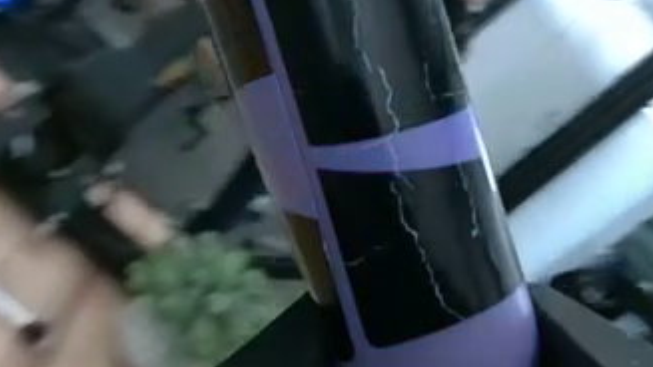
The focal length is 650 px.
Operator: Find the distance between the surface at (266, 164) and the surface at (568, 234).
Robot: 4928 millimeters
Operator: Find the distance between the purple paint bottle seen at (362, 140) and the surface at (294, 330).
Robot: 26 millimeters
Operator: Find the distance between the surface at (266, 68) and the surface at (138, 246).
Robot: 714 millimeters
